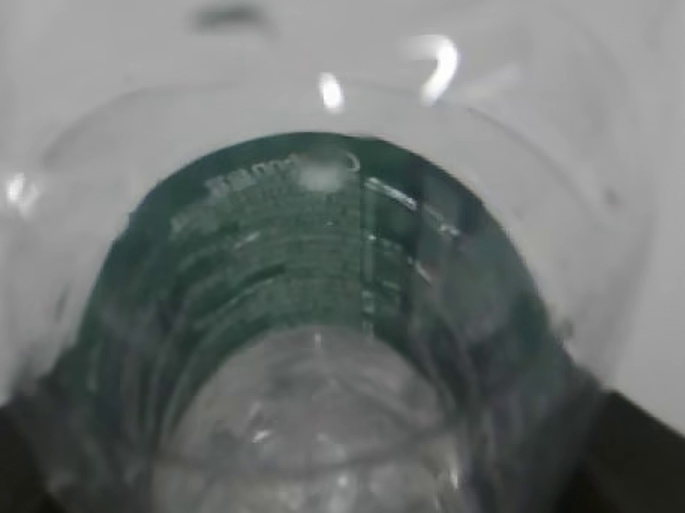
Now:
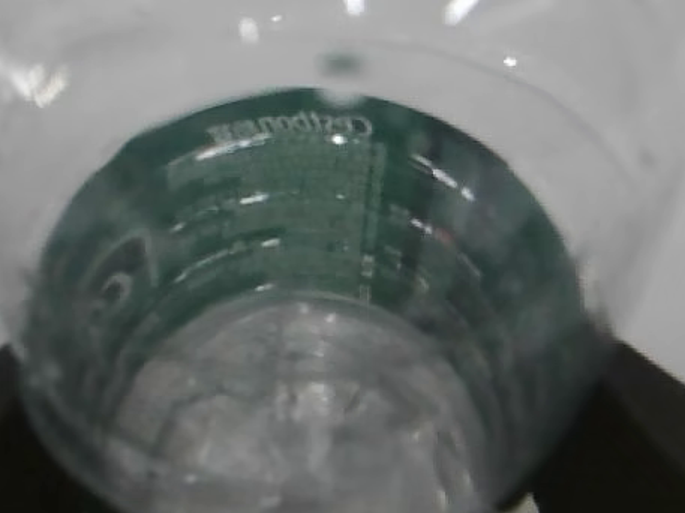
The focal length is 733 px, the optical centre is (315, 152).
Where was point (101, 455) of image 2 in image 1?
on the gripper
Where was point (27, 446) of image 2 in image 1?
on the gripper
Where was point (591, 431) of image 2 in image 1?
on the gripper
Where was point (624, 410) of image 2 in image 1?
on the gripper
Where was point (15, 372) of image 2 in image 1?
on the gripper
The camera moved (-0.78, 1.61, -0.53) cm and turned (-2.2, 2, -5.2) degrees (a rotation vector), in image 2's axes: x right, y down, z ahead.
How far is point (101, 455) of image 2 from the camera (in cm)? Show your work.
Same point in image 1: it moves with the camera, so can't triangulate
Depth ≈ 10.9 cm
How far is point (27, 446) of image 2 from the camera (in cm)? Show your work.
Same point in image 1: it moves with the camera, so can't triangulate
Depth ≈ 8.5 cm
